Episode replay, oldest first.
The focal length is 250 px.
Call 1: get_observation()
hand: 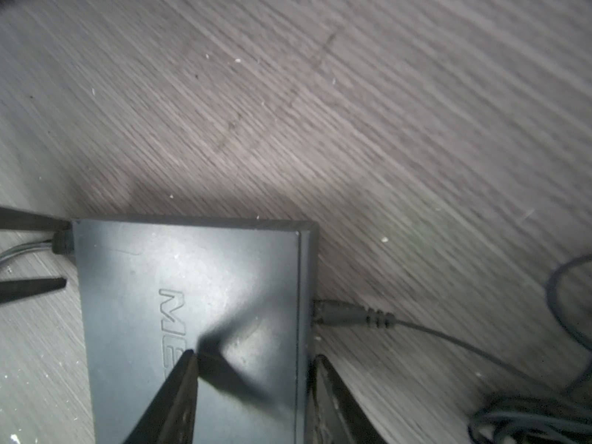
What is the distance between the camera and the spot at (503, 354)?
0.094 metres
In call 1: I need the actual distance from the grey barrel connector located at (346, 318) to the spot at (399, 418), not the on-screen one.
0.047 metres
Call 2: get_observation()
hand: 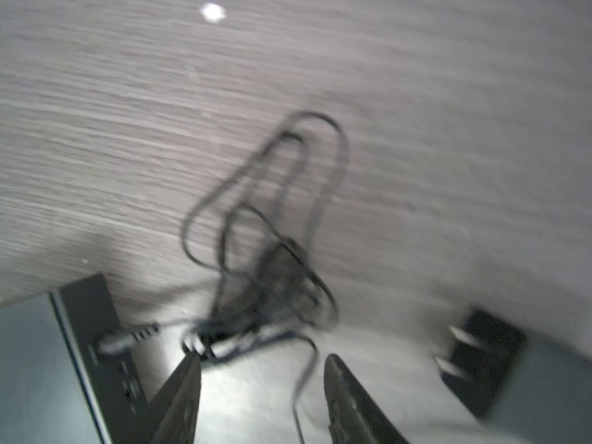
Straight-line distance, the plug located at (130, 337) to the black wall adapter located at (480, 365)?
0.146 metres
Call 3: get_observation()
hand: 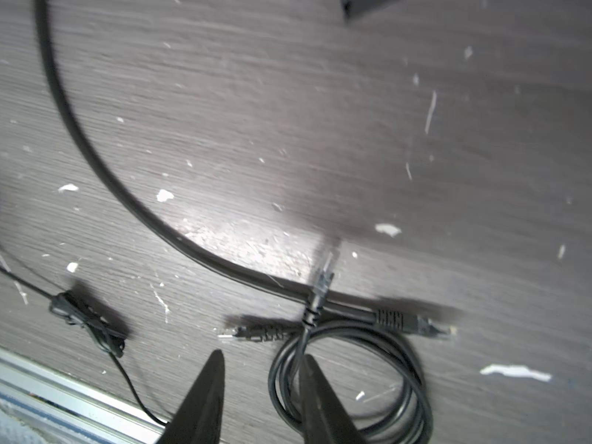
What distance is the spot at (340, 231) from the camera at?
0.149 metres
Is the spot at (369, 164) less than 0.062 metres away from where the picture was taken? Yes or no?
No
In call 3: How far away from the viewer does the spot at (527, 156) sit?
0.132 metres
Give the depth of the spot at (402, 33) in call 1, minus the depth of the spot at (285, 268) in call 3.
-0.071 metres
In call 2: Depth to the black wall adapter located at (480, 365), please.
0.107 metres
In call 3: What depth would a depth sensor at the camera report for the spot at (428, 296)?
0.156 metres
